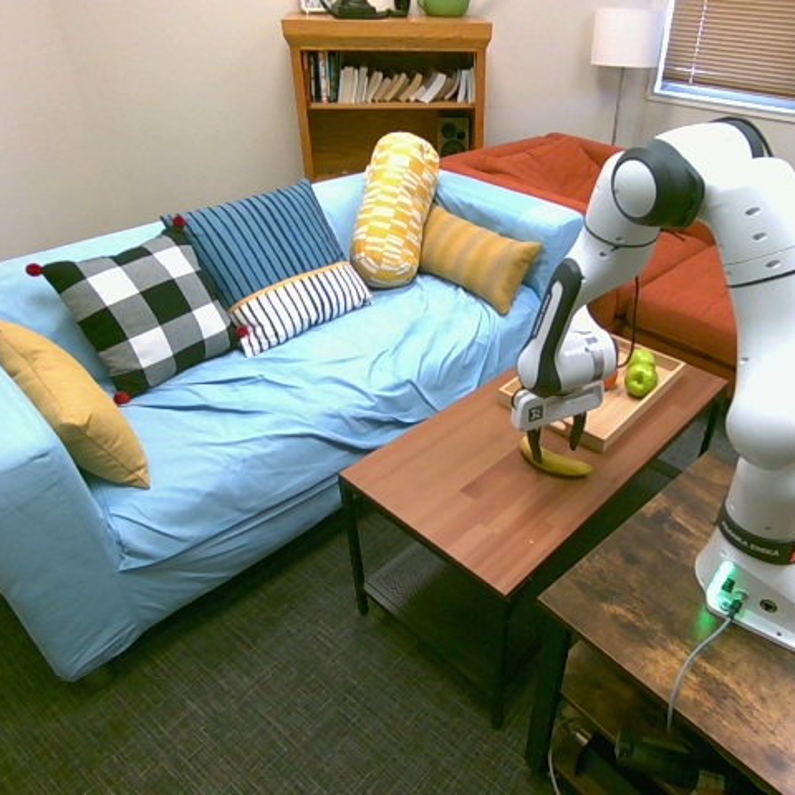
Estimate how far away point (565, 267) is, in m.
1.003
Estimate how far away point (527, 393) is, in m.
1.253
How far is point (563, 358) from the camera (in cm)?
107.9
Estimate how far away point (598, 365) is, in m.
1.120
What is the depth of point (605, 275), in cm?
98.0
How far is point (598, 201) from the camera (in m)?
0.942
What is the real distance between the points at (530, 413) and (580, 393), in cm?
11.6
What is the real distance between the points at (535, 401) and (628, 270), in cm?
35.3
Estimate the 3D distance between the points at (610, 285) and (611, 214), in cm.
11.2
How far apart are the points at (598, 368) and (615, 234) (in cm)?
25.9
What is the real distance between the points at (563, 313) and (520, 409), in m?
0.279
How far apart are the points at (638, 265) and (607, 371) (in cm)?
21.7
